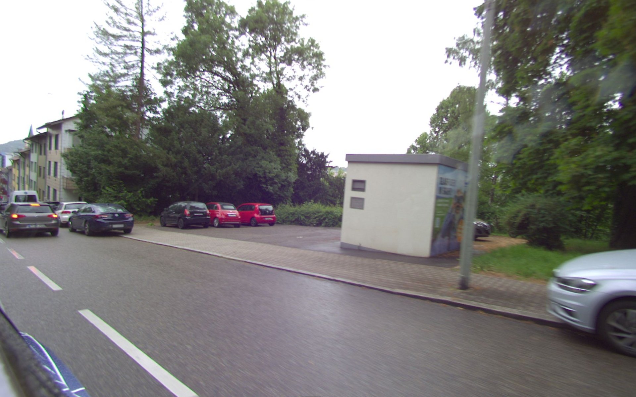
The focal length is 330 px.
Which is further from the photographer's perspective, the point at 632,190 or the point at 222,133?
the point at 222,133

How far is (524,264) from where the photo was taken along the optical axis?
7468 millimetres

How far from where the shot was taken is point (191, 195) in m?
31.1

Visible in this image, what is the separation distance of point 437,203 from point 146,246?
10002 millimetres

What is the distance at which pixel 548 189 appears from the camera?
12.8m

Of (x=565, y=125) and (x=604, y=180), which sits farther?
(x=565, y=125)

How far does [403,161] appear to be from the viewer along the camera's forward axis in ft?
31.0

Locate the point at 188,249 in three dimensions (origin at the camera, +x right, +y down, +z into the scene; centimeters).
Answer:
(-417, 172, 1110)

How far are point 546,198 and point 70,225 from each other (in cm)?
2108

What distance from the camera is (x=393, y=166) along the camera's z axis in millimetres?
9707

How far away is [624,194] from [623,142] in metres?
5.07

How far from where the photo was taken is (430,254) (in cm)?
896

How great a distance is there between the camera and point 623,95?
27.0 feet

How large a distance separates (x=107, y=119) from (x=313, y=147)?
63.2ft

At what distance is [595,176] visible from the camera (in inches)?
363

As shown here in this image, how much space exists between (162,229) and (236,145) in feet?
27.9

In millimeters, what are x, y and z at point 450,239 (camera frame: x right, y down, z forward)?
(4114, 1208, 9877)

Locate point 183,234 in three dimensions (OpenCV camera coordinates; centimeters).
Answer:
(-611, 171, 1555)

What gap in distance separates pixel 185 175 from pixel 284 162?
866cm

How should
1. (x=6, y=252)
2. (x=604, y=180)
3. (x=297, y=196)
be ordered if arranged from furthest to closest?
(x=297, y=196), (x=6, y=252), (x=604, y=180)

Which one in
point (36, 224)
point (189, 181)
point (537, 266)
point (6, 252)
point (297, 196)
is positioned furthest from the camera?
point (297, 196)

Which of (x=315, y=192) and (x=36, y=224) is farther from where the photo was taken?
(x=315, y=192)

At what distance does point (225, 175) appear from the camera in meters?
22.5
